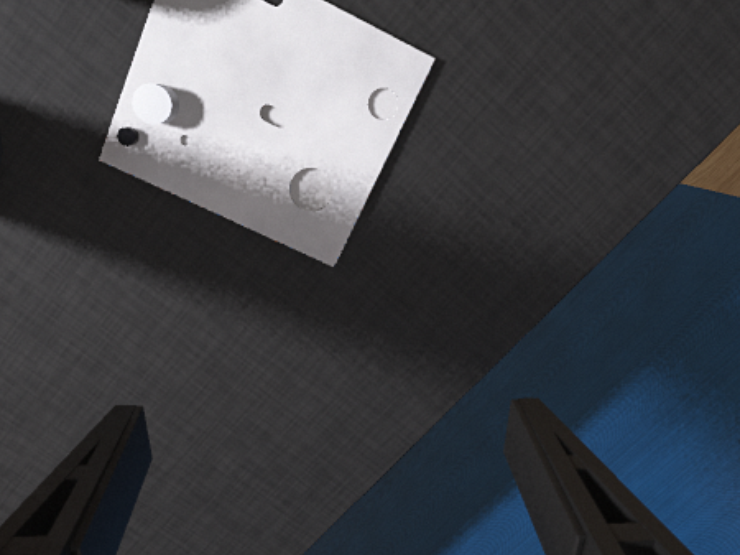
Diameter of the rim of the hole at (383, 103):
19mm
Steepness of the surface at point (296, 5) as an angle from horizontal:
0 deg
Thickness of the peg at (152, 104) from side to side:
23mm
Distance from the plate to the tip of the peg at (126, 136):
7mm
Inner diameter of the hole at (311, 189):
29mm
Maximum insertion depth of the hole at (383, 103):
4mm
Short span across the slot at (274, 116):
10mm
